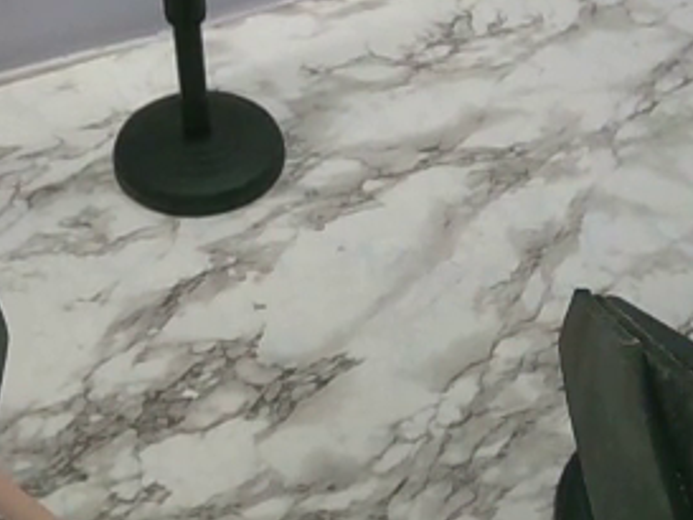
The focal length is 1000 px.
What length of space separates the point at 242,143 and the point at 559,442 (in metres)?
0.270

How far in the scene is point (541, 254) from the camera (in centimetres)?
59.3

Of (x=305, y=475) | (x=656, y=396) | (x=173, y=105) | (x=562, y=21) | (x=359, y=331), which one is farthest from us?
(x=562, y=21)

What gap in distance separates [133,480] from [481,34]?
0.435 metres

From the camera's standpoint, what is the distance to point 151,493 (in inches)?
18.94

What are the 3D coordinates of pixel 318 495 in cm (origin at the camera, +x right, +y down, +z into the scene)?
(-1.4, 11.2, 48.3)

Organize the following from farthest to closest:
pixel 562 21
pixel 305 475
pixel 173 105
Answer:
1. pixel 562 21
2. pixel 173 105
3. pixel 305 475

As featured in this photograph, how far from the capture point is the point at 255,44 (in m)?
0.732

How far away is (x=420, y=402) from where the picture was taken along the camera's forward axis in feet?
1.710

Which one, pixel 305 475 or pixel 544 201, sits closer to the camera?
pixel 305 475

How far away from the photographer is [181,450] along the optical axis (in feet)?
1.634

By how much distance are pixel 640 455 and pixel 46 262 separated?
50.4 centimetres

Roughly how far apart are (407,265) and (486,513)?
0.161 metres

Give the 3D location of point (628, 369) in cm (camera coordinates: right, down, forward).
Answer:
(3.5, 1.3, 12.6)

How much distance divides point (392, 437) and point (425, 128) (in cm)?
24.4

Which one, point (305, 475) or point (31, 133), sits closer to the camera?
point (305, 475)

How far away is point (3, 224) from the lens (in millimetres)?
600

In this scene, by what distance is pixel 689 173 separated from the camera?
0.647 meters

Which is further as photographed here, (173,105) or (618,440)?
(173,105)

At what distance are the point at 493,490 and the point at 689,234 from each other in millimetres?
222

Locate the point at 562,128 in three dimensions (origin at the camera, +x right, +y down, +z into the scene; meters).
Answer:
(0.146, -0.090, 0.674)

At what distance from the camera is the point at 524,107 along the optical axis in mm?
689

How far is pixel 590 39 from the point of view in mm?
747
